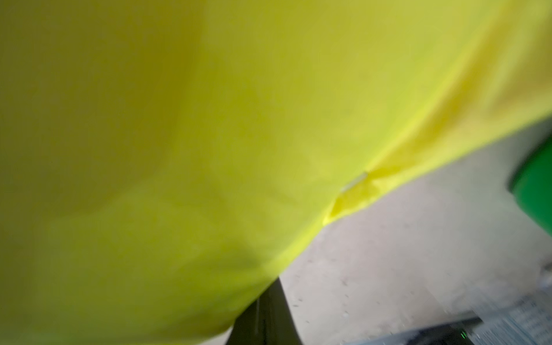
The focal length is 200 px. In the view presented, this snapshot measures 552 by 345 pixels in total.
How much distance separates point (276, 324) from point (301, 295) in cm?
10.0

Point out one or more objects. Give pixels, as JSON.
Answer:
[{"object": "raincoat", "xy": [207, 149]}]

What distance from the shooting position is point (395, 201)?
0.118 m

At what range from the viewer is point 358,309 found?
204mm

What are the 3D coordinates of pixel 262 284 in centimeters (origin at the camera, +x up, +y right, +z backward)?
(-4.2, -0.6, -7.9)

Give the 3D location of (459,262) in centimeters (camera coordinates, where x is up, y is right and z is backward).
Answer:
(-8.7, 18.9, -21.0)

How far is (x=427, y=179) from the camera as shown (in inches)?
4.55

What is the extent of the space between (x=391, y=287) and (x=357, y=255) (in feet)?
0.295

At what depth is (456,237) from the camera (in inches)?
6.81

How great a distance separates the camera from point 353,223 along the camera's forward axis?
0.390 feet

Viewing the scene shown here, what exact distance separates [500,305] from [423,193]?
523mm

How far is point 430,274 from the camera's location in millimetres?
206

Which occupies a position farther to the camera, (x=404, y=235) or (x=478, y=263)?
(x=478, y=263)

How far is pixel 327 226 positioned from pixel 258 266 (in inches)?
1.96

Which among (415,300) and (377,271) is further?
(415,300)

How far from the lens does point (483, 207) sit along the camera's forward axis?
0.155 metres

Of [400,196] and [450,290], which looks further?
[450,290]

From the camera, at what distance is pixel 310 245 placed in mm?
119
